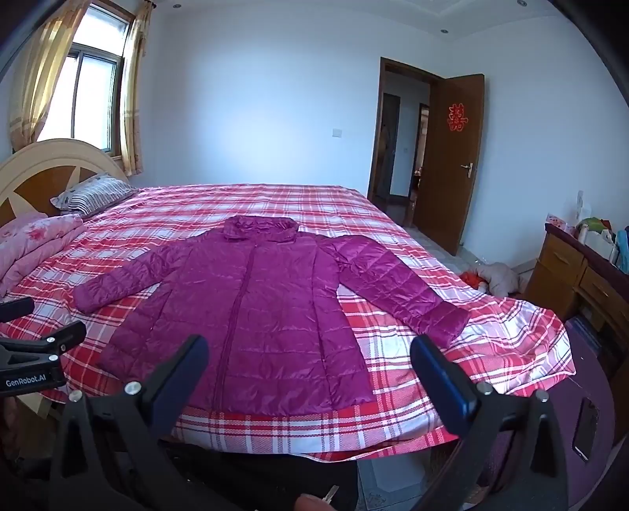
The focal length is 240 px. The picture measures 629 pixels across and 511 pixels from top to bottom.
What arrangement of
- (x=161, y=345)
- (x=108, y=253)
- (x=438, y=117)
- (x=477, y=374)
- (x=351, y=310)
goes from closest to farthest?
1. (x=477, y=374)
2. (x=161, y=345)
3. (x=351, y=310)
4. (x=108, y=253)
5. (x=438, y=117)

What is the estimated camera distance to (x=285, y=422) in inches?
10.14

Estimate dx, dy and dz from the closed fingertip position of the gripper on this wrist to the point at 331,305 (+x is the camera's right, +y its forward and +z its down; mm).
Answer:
(43, 298, 30)

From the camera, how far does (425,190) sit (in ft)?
8.72

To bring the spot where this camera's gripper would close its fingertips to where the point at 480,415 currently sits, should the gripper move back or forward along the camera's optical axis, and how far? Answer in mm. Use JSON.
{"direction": "back", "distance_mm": 78}

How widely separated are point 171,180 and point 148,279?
2345 mm

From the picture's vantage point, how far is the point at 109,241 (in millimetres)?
660

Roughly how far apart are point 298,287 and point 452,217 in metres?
2.40

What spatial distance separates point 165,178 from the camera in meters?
2.23

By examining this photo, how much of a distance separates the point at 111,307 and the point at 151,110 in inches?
105.14

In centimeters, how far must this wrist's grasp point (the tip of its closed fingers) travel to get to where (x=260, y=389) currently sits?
20.4

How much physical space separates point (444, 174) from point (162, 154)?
3.14m

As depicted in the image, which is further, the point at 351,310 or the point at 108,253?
the point at 108,253

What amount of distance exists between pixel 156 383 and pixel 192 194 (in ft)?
4.75

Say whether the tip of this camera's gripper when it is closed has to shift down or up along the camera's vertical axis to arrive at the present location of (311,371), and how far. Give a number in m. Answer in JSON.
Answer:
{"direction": "down", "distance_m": 0.104}

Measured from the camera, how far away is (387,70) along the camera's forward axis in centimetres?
199.2

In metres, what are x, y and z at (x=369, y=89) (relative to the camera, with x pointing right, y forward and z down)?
(0.662, 2.000, -1.915)

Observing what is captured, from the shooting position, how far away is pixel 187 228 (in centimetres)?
78.0

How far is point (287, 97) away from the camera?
2008mm

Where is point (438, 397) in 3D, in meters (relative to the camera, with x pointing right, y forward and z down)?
(0.053, 0.077, 0.053)

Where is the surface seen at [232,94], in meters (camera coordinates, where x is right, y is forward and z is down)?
(-0.776, 1.911, -1.790)

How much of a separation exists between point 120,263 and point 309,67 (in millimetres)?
2501

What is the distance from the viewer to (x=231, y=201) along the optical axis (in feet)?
3.65

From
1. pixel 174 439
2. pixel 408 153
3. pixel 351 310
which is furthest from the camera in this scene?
pixel 408 153

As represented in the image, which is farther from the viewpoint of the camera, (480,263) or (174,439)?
(480,263)

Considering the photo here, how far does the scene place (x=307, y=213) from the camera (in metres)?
0.99

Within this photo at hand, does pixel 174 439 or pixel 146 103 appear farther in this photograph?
pixel 146 103
